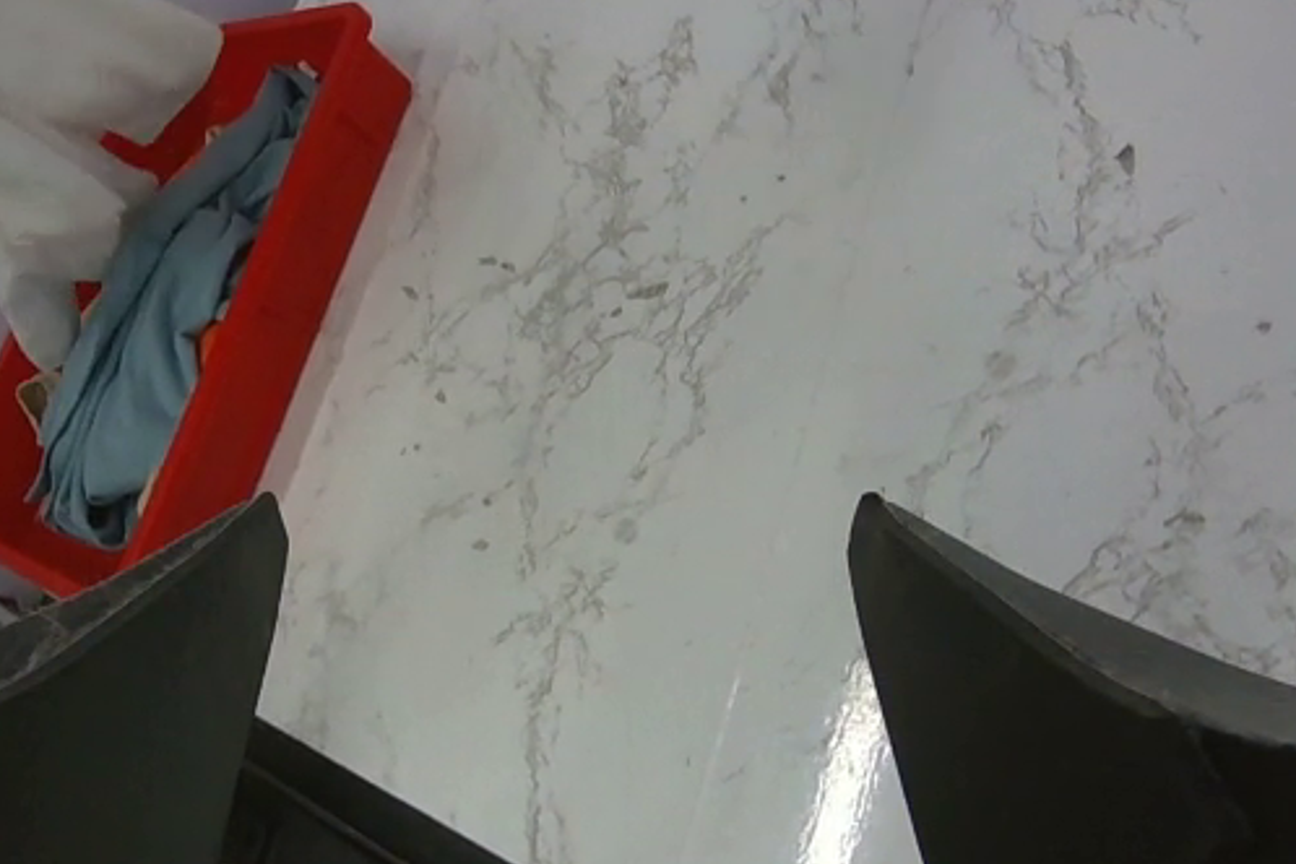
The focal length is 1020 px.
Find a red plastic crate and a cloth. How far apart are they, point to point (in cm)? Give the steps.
Red plastic crate: pixel (243, 396), depth: about 65.7 cm
Cloth: pixel (131, 368), depth: about 68.6 cm
Offset across the image: about 8.8 cm
Depth offset = 68.6 - 65.7 = 2.9 cm
Straight-line distance = sqrt(offset across the image^2 + depth offset^2) = sqrt(8.8^2 + 2.9^2) = 9.3 cm
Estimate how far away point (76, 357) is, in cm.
71.9
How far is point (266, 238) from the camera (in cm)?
64.9
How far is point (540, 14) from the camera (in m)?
0.703
